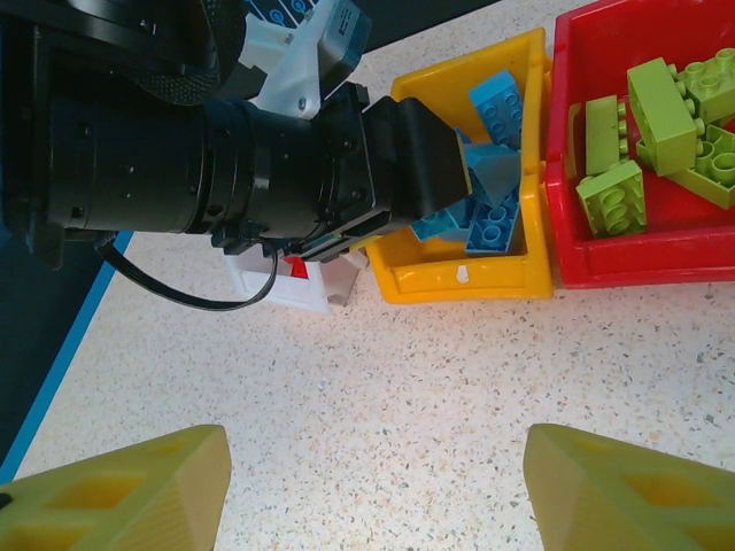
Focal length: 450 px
Given the location of the orange-yellow container seen at <432, 270>, what camera-frame translation (left/right, up/down, forward/back) would bring the lime green brick seen at <662, 111> to it? In centimetres, please.
left: 12.2 cm, down: 8.8 cm, forward: 5.3 cm
Which horizontal direction does the blue brick seen at <496, 98> take toward the lime green brick seen at <662, 111> in this image, right or left?
right
In the camera image, is the orange-yellow container seen at <432, 270> up or down from the blue brick seen at <496, 98>?
down
